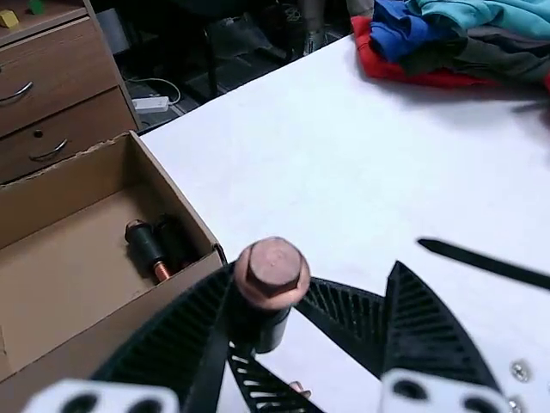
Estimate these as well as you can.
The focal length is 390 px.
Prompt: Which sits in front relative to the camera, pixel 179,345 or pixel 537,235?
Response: Pixel 179,345

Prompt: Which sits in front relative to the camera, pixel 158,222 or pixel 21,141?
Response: Pixel 158,222

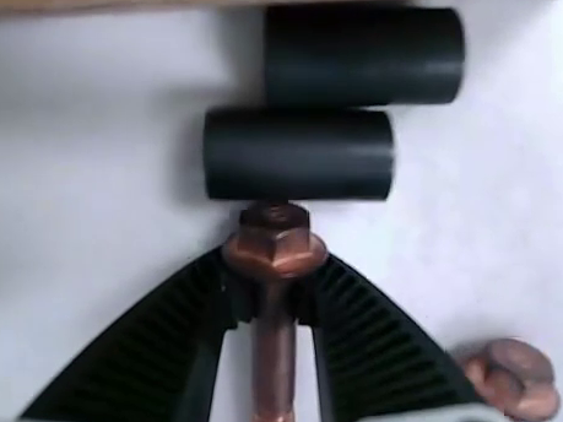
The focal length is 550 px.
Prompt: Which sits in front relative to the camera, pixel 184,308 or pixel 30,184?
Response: Pixel 184,308

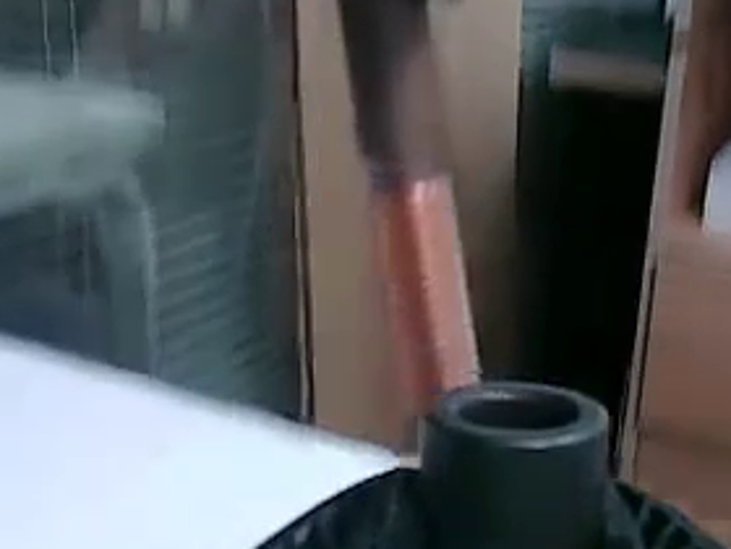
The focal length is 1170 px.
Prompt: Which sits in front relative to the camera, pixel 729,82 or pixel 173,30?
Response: Pixel 173,30

